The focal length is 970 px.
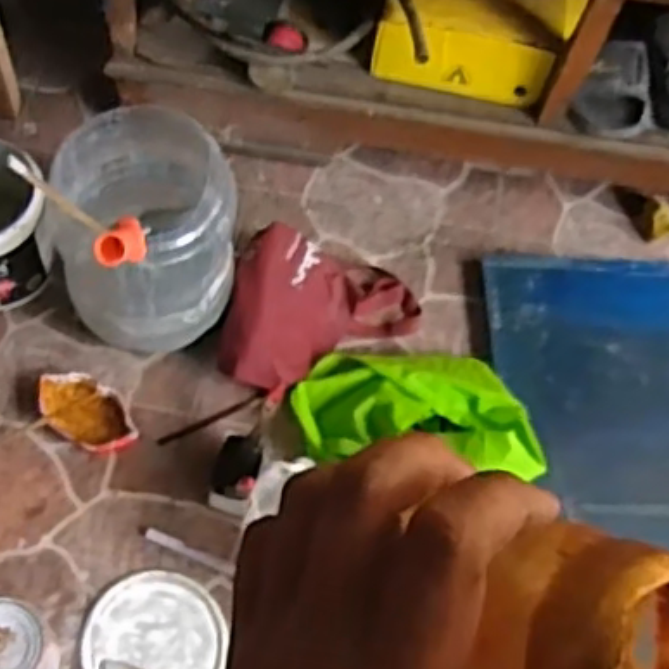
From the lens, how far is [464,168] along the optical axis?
1700 millimetres

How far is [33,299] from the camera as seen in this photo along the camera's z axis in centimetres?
147.3

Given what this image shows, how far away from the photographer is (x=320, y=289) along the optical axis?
1.468m

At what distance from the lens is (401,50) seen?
148.1 cm

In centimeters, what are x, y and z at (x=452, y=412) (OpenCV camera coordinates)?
(15.9, 10.5, 140.1)

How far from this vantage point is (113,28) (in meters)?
1.426

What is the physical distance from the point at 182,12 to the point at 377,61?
1.014 ft

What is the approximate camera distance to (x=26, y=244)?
4.561 feet

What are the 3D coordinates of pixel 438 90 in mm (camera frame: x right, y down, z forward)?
(157, -383, 1510)

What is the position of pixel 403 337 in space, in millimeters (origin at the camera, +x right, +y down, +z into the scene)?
(102, 1, 1533)

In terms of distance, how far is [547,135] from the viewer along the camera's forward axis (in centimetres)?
152.8

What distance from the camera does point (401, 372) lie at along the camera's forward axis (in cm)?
139.7

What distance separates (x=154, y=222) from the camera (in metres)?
1.502
